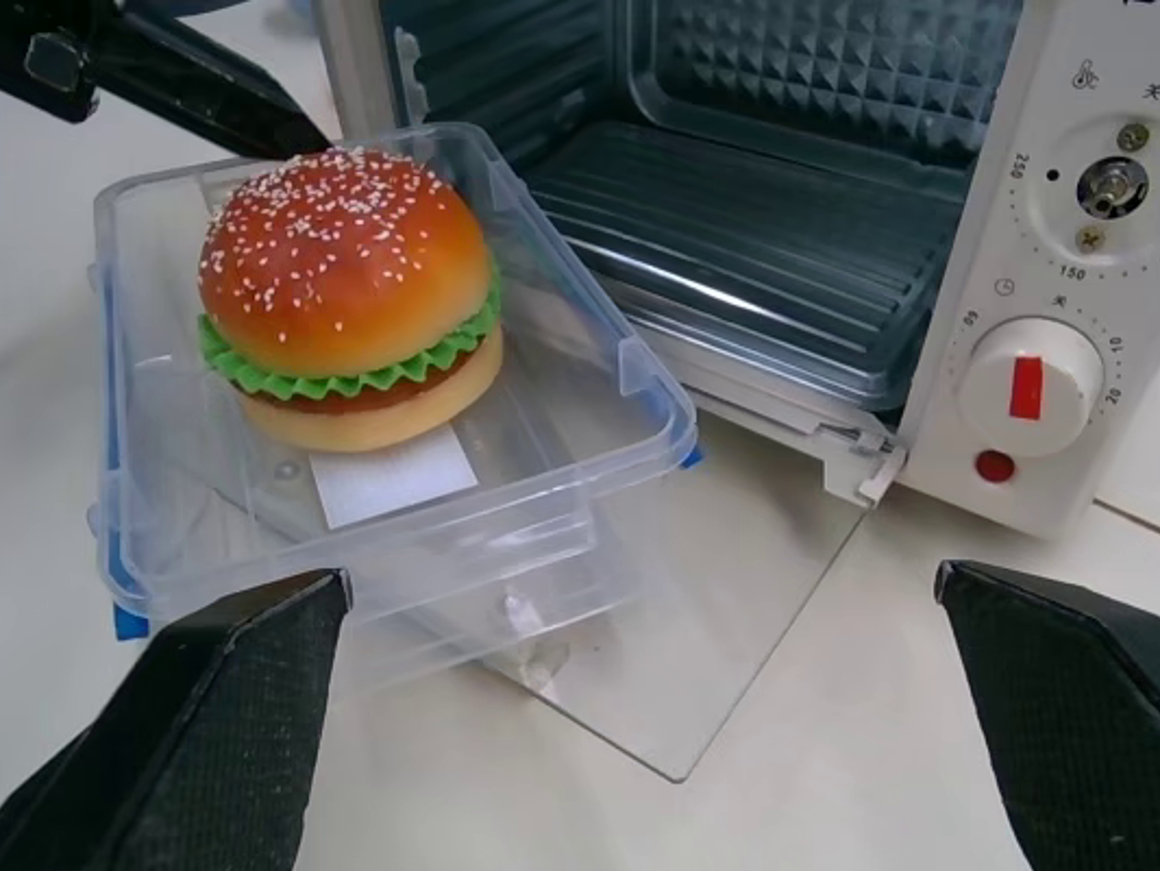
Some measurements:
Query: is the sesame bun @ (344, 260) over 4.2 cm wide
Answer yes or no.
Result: yes
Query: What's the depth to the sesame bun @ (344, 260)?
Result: Depth: 23.7 cm.
